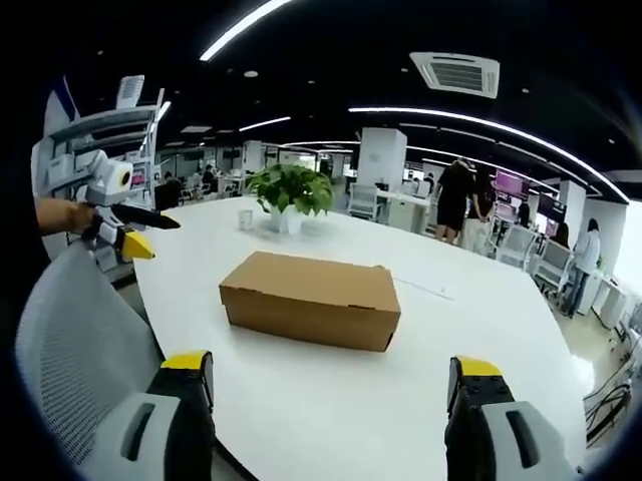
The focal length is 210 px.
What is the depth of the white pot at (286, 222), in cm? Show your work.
Real span ≈ 13.8 cm
Edges: (271, 218), (302, 220)
Span in the image = √((302 − 271)² + (220 − 218)²) = 31 px
Depth = focal length × real span ÷ span in the image = 210 × 13.8 ÷ 31 = 93.5 cm
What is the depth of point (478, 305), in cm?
48.5
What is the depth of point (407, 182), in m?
5.29
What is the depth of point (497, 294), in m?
0.54
